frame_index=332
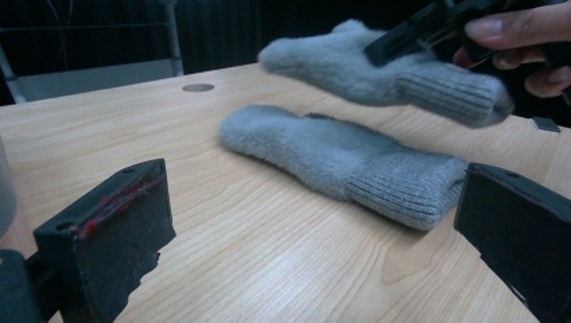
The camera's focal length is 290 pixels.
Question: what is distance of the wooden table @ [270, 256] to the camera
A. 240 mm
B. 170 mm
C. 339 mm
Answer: B

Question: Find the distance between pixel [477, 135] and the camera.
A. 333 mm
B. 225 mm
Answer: A

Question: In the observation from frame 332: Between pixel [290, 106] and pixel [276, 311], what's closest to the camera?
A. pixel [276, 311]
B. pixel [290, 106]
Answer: A

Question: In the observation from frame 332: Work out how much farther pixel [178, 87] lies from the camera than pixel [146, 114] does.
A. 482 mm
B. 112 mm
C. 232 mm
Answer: B

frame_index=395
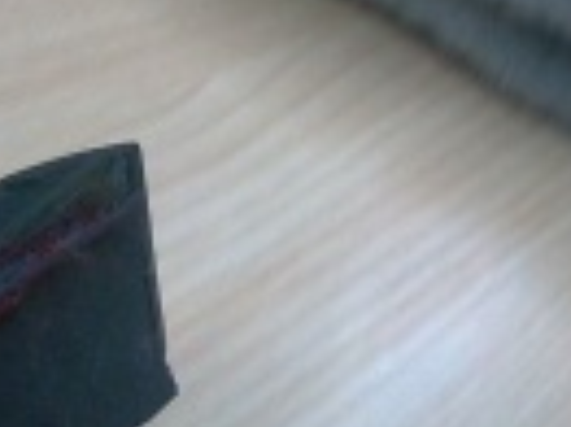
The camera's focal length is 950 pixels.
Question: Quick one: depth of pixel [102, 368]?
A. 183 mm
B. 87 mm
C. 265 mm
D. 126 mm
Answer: B

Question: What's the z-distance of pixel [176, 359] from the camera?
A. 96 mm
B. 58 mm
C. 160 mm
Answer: C

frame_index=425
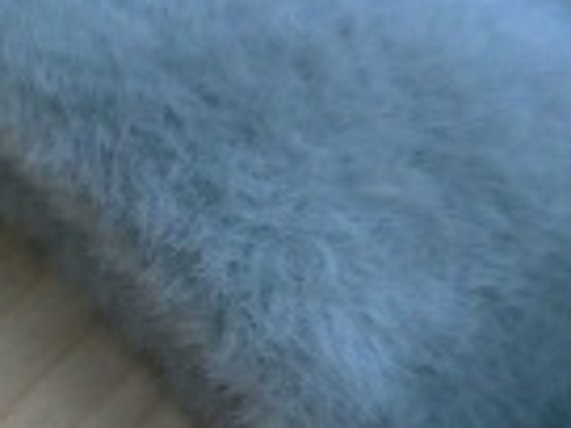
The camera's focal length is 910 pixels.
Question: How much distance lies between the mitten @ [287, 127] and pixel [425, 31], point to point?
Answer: 21 mm.

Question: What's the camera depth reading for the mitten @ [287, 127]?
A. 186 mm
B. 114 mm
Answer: B

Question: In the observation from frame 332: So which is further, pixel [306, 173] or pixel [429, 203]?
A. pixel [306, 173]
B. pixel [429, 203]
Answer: A

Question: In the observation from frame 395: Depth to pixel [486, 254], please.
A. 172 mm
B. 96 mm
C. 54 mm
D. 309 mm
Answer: A

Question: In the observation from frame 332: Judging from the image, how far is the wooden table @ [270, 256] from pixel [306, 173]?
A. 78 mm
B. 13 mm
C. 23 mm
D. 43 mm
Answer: A

